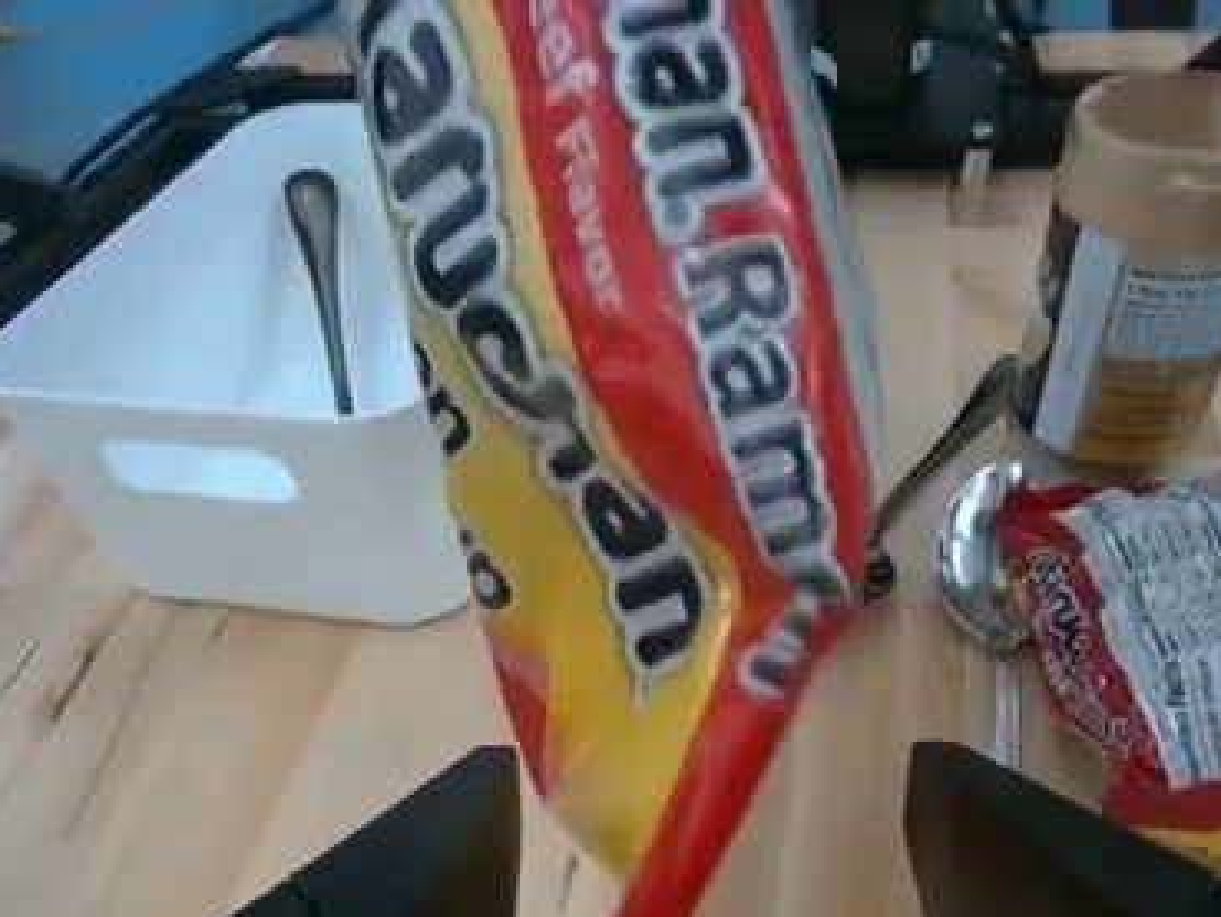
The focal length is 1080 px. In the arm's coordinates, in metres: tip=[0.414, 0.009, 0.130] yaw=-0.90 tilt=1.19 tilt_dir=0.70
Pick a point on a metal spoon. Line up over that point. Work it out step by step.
Metal spoon: pixel (974, 544)
Going straight down, the gripper lands at: (731, 793)
Gap right in the image ≈ 0.079 m
Gap up in the image ≈ 0.171 m
Image right, in the arm's axes = (cos(yaw), sin(yaw)) = (cos(-0.90), sin(-0.90)) = (0.622, -0.783)
Image up, in the arm's axes = (-sin(yaw), cos(yaw)) = (0.783, 0.622)
Move = gap right * image right + gap up * image up = 0.079 * (0.622, -0.783) + 0.171 * (0.783, 0.622) = (0.183, 0.045) m
Goal = tip + move = (0.414, 0.009) + (0.183, 0.045) = (0.597, 0.054) m
Distance to move = sqrt(0.183^2 + 0.045^2) = 0.188 m
Lined up before the move (within 0.02 m)? 0.188 >= 0.02, so no
